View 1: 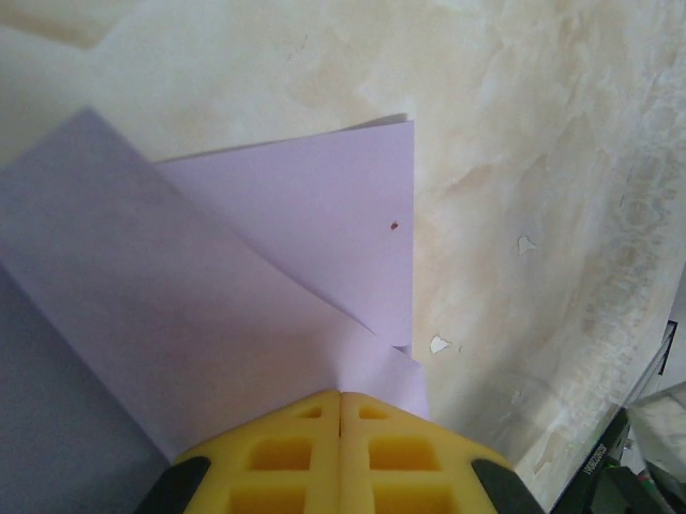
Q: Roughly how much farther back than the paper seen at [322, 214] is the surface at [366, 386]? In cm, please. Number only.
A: 2.1
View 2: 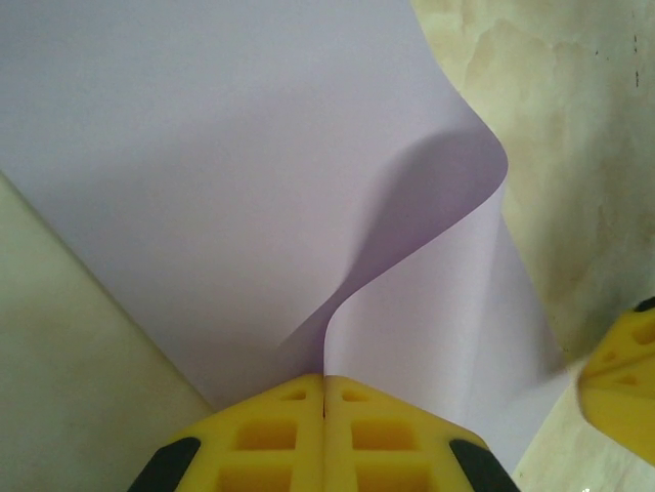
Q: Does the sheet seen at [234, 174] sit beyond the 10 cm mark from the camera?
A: nope
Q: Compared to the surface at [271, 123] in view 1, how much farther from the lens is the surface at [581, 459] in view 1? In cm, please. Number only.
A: 26.0
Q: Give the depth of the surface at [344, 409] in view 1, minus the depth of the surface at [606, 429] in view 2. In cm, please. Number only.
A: -4.2
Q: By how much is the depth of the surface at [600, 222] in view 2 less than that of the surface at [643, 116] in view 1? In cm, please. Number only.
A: 4.8
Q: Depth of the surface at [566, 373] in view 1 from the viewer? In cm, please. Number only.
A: 22.7
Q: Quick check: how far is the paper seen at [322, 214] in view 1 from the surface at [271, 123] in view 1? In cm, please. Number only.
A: 1.9
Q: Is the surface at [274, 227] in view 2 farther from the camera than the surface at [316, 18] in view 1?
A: yep
